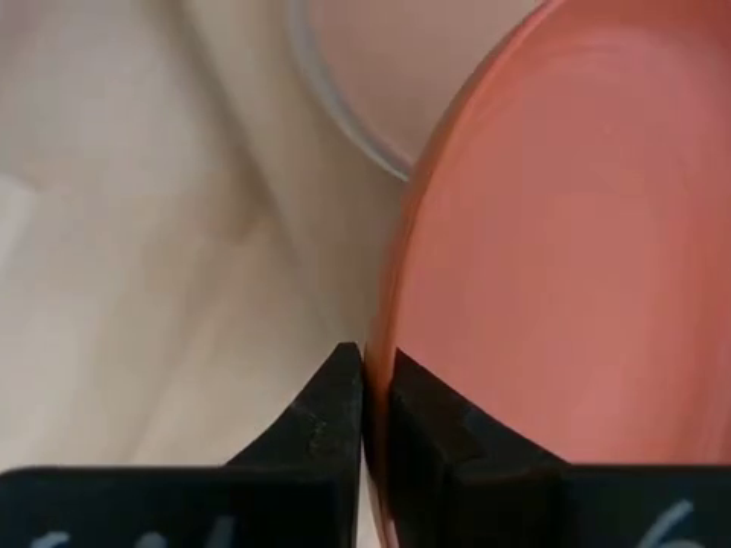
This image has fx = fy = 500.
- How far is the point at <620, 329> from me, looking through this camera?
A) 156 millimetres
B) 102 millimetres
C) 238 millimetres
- A
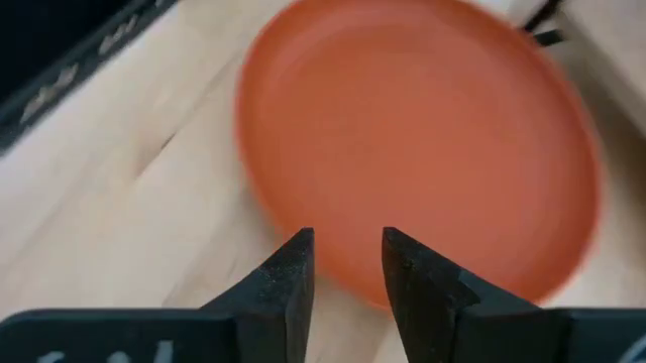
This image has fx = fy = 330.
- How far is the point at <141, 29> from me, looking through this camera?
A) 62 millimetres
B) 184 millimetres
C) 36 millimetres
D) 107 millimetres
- B
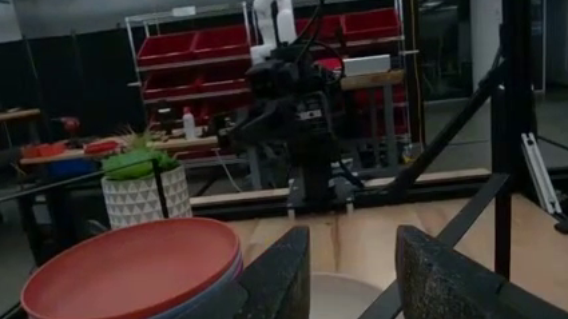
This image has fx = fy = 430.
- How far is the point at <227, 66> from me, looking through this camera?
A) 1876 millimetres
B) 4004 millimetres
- B
